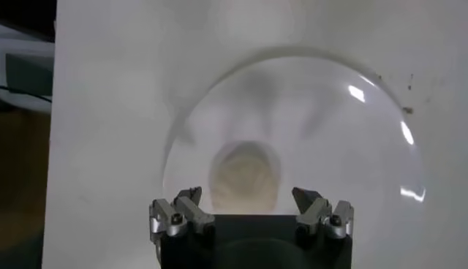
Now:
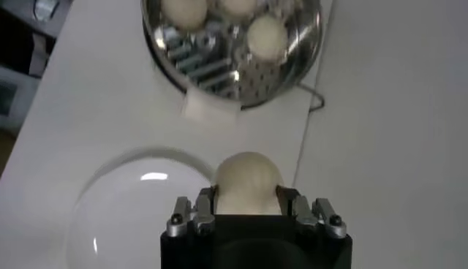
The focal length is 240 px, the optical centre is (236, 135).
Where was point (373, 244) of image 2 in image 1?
out of view
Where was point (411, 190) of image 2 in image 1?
out of view
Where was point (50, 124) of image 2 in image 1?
[101, 60]
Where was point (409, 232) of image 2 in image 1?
out of view
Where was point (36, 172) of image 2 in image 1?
[101, 140]
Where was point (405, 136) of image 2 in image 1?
out of view
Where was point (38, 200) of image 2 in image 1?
[115, 182]
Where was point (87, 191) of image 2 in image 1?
[181, 156]
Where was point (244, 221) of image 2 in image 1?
on the gripper
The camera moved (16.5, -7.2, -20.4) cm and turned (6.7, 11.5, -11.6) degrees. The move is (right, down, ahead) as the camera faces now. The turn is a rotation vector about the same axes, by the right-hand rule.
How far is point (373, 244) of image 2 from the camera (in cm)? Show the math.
Match in image 1: out of view, so can't triangulate
Depth by eye ≈ 66.5 cm
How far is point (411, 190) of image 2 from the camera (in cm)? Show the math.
Match in image 1: out of view, so can't triangulate
Depth by eye ≈ 71.5 cm
